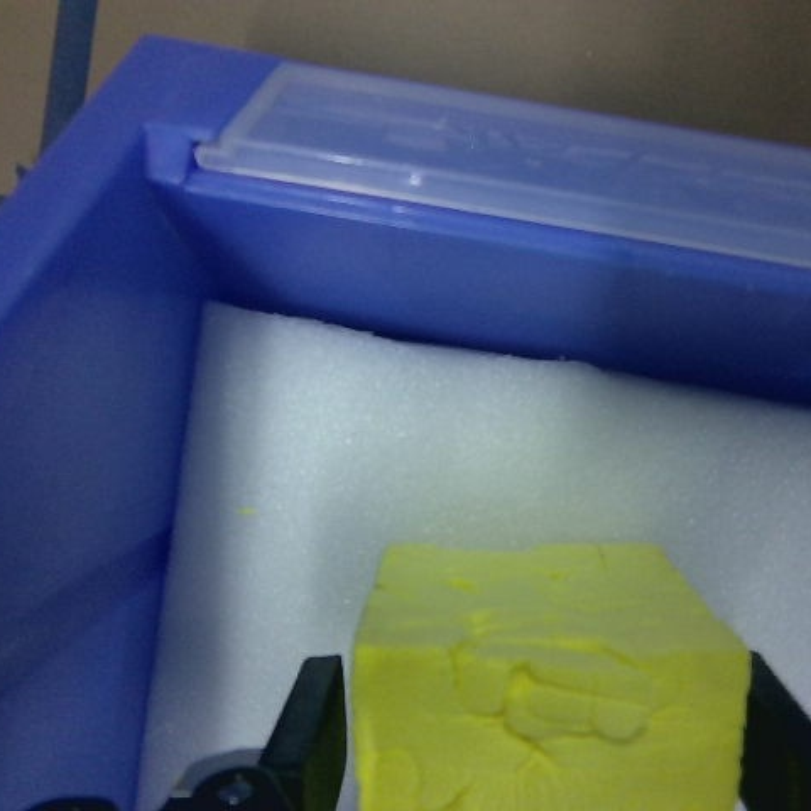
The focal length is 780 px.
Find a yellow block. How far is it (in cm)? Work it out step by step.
Pixel: (546, 674)
Endpoints: (352, 677), (749, 677)
Size in pixels = 749 - 352 = 397 px
Actual size ≈ 6.5 cm
Distance from the camera = focal length · actual size / size in pixels = 780 · 6.5 / 397 = 12.8 cm
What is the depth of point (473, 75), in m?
0.201
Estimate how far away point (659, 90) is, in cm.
20.1
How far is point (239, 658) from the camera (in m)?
0.188
